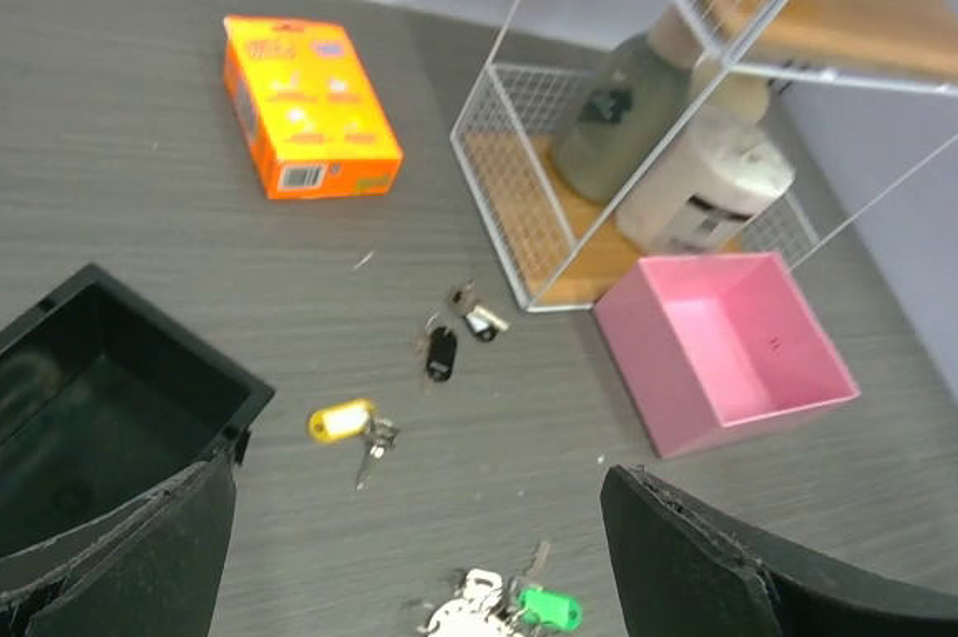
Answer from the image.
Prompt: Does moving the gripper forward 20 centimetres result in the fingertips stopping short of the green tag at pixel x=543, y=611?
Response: No

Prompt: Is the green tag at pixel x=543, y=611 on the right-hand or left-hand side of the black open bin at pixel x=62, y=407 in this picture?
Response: Right

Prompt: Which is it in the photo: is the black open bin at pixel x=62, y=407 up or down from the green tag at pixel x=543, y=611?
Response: Up

